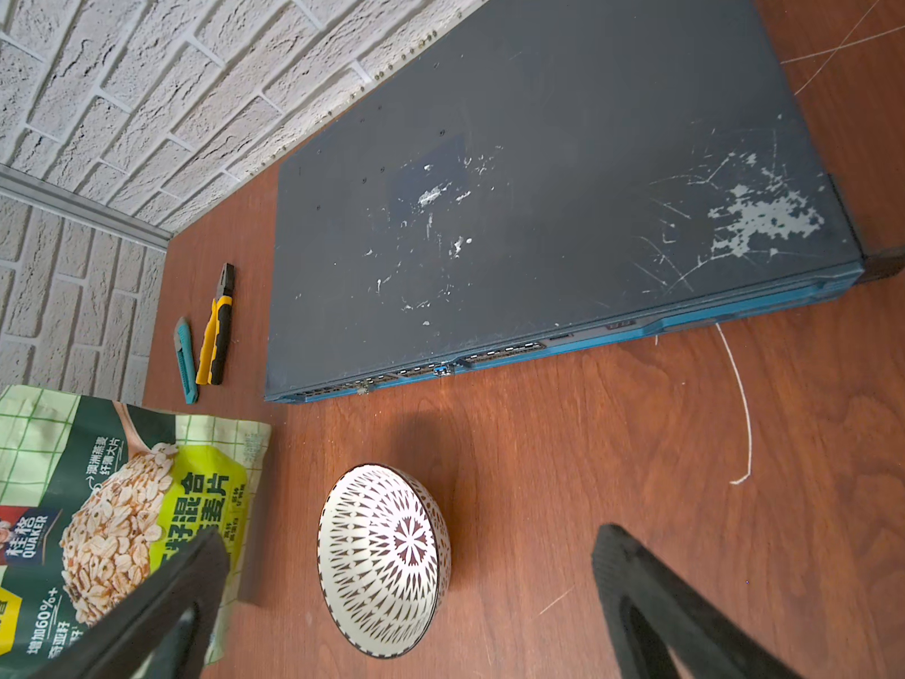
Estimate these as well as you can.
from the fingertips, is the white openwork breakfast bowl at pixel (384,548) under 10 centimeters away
no
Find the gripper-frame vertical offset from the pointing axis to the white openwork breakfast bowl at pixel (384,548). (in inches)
down by 7.8 inches
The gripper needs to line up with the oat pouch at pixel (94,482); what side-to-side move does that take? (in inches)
left by 10.4 inches
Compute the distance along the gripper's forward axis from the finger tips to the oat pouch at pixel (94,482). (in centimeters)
16.5 centimeters
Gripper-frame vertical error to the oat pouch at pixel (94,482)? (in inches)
down by 6.1 inches
